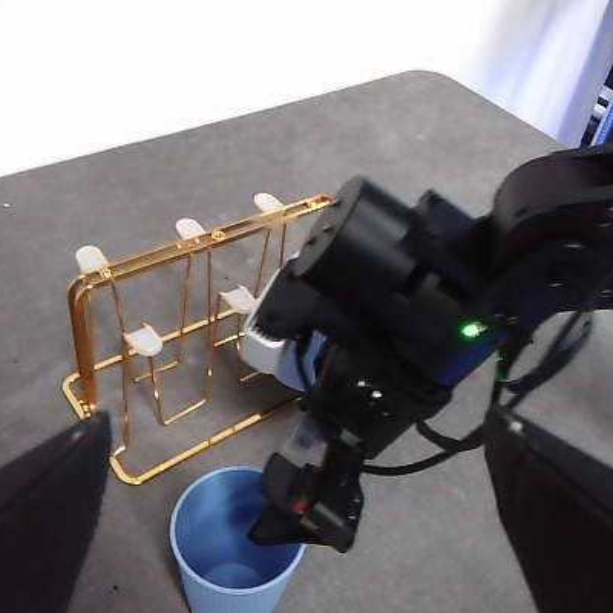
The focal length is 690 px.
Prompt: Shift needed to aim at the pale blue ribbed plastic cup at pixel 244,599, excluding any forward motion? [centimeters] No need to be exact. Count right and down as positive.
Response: -3, 25

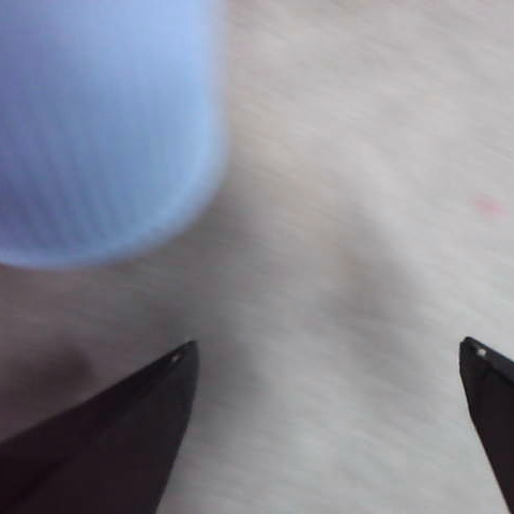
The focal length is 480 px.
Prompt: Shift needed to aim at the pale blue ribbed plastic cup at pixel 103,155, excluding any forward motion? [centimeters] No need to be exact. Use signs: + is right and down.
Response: -6, -5

